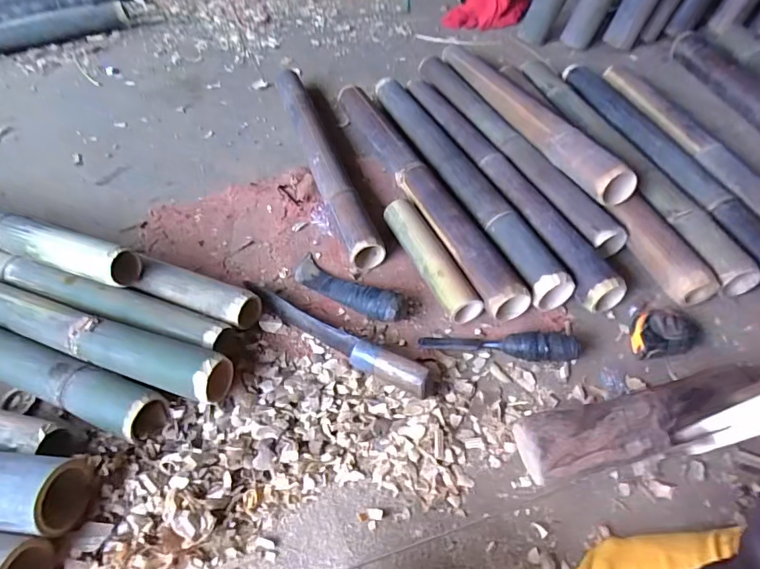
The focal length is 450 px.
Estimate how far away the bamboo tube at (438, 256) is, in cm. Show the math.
Edge pixels: (392, 201), (472, 320)
Real size across the line of sight: about 21.9 cm
Size in the image = sqrt((472 - 392)^2 + (320 - 201)^2) = 143 px
Depth = focal length * real size / size in the image = 450 * 21.9 / 143 = 68.9 cm
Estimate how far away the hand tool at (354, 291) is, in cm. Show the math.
Edge pixels: (296, 267), (405, 315)
Real size across the line of sight: about 17.7 cm
Size in the image = sqrt((405 - 296)^2 + (315 - 267)^2) = 119 px
Depth = focal length * real size / size in the image = 450 * 17.7 / 119 = 66.9 cm
